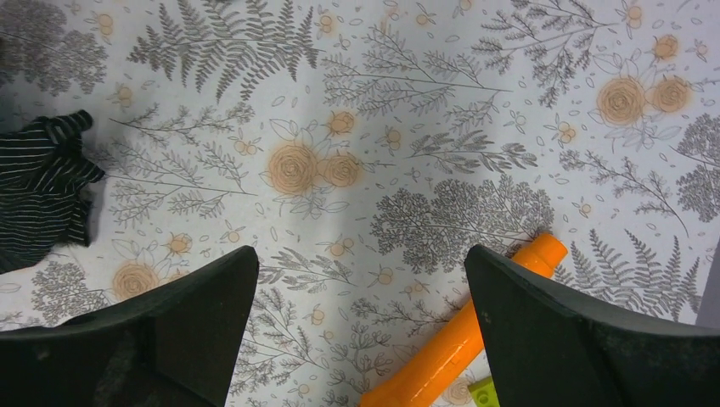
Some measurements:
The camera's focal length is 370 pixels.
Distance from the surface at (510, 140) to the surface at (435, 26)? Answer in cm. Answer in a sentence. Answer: The surface at (510, 140) lies at a distance from the surface at (435, 26) of about 11.3 centimetres.
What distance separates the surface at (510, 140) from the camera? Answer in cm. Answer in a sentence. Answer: The distance between the lens and the surface at (510, 140) is 30.8 centimetres.
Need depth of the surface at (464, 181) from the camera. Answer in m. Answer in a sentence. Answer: The estimated depth of the surface at (464, 181) from the camera is 0.311 metres.
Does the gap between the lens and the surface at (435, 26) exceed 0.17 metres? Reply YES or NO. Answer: YES
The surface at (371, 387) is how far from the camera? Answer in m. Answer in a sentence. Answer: The camera sees the surface at (371, 387) at a depth of 0.326 metres.
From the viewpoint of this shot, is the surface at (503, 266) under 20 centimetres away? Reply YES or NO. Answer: YES
